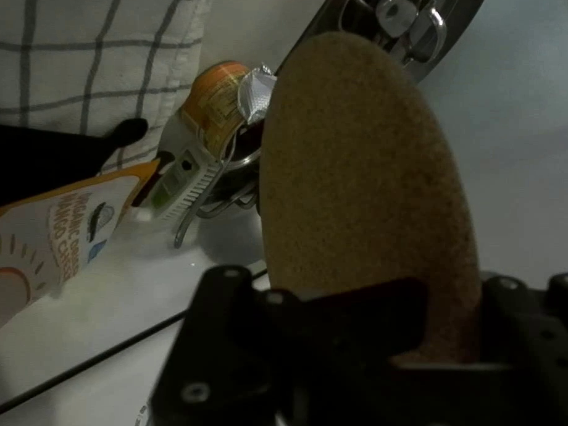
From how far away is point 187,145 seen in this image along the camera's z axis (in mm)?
450

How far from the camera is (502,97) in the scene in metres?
0.677

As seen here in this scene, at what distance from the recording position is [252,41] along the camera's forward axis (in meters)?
0.427

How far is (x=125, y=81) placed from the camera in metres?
0.292

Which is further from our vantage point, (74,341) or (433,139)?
(74,341)

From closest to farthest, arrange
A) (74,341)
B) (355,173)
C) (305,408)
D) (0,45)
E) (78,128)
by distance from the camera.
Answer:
(305,408)
(355,173)
(0,45)
(78,128)
(74,341)

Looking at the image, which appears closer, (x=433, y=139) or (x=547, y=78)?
(x=433, y=139)

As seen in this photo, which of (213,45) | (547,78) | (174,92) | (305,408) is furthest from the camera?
(547,78)

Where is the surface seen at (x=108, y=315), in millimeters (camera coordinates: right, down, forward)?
(-221, 130, 596)

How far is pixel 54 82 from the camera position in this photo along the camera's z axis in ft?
0.850

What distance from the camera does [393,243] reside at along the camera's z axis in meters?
0.133

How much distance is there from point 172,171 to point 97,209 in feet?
0.368

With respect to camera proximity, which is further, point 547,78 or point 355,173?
point 547,78

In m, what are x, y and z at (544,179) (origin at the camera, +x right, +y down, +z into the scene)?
(0.402, -0.052, 0.666)

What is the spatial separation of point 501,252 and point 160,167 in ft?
1.798

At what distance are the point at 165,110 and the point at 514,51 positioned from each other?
1.850ft

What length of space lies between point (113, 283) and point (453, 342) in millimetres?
560

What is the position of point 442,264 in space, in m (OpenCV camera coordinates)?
(0.042, 0.014, 0.117)

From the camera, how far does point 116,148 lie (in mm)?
328

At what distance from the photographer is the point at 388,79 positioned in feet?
0.425

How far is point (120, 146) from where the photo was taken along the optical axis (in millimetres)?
330

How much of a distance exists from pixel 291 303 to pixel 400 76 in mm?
72

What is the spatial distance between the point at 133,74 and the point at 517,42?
1.962 ft
